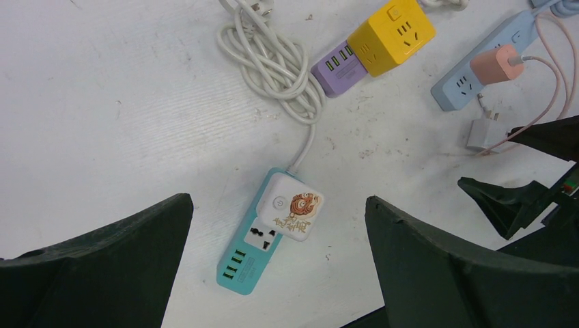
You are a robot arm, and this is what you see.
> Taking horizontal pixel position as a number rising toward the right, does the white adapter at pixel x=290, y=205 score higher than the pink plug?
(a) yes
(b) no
(b) no
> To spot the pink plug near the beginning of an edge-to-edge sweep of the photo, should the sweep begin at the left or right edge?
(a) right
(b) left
(a) right
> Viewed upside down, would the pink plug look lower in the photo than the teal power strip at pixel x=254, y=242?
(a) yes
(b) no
(a) yes
